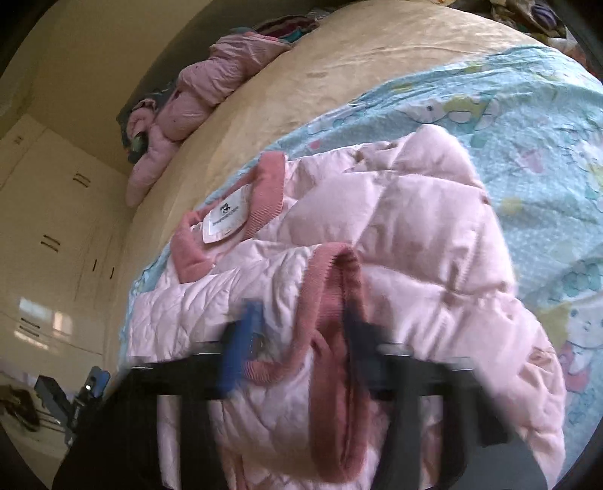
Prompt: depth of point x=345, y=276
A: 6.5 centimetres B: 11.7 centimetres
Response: B

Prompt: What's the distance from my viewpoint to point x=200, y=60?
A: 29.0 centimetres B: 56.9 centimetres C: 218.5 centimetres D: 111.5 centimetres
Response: D

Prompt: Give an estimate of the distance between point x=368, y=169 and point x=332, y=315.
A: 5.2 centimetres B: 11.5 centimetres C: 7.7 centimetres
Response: B

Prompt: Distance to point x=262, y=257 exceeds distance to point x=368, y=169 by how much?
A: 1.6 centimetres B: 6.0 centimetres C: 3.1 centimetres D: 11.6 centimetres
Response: C

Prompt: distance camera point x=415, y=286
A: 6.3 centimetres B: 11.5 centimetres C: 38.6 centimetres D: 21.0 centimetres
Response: B

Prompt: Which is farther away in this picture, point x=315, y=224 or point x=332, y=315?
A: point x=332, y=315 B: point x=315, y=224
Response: B

